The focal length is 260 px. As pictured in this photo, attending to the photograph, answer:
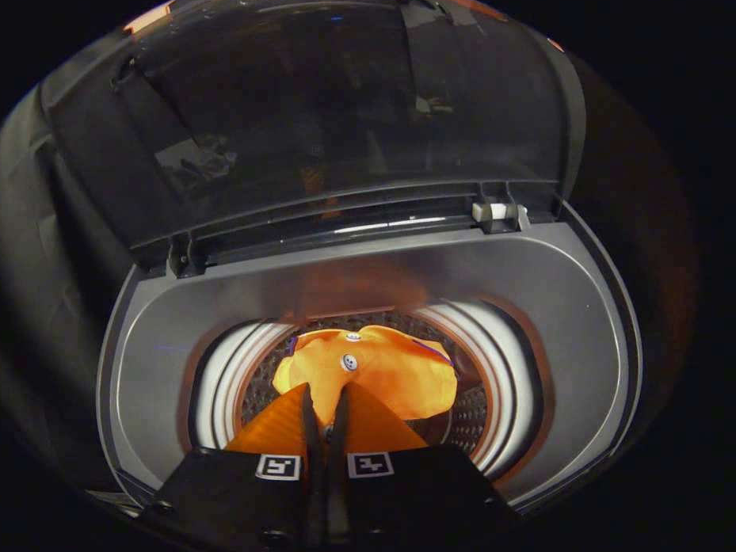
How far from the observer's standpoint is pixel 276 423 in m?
0.091

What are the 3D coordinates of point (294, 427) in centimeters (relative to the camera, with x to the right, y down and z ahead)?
(-2.9, 7.5, 9.1)

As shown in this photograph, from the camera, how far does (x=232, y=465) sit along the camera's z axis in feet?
0.172

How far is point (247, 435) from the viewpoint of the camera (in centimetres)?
7.9

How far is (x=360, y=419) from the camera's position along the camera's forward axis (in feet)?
0.327

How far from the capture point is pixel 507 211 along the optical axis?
16.2cm

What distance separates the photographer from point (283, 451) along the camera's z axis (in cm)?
7.3

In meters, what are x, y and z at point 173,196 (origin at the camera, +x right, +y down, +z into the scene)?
(-0.139, -0.070, 0.143)

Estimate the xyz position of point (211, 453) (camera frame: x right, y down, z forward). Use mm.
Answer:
(-50, 70, 55)

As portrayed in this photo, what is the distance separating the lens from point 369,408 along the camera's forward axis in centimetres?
11.0

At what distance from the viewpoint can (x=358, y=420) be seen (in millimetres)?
99

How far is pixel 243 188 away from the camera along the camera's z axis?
15.2 cm
